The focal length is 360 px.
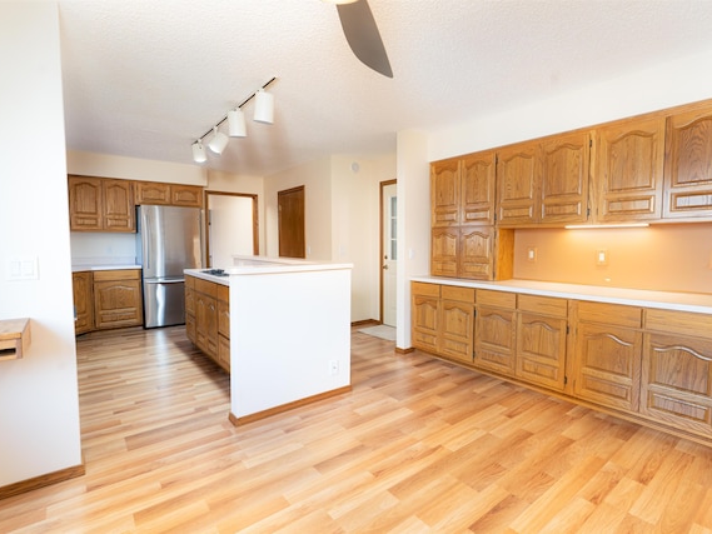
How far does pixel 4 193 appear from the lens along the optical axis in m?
1.71

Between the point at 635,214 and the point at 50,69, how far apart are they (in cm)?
357

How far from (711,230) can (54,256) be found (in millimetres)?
3996

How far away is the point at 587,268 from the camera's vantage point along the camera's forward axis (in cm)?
313

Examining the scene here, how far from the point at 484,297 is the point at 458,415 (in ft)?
3.69

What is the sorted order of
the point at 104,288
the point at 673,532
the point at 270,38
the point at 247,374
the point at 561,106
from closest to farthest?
the point at 673,532 → the point at 270,38 → the point at 247,374 → the point at 561,106 → the point at 104,288

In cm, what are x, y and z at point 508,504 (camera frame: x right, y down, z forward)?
(72, 113, 171)

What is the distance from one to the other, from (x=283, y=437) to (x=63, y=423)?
1.16m

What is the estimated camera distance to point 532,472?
1947mm

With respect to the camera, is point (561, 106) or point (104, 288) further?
point (104, 288)

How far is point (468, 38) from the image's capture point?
6.87 ft

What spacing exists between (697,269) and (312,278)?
9.04ft

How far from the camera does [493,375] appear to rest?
3280mm

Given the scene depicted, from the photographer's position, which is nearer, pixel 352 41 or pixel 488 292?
pixel 352 41

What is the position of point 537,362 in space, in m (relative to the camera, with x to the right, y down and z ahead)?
(1.47, 0.77, 2.91)

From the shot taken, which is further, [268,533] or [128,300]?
[128,300]

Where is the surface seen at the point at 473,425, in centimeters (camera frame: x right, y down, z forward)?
(79, 107, 243)

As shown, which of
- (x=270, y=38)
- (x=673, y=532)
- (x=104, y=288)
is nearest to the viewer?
(x=673, y=532)

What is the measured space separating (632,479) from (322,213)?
4217mm

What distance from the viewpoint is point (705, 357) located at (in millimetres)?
2104

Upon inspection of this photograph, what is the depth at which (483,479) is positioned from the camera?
1.89 m

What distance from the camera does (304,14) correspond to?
1.89 m

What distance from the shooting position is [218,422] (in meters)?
2.51
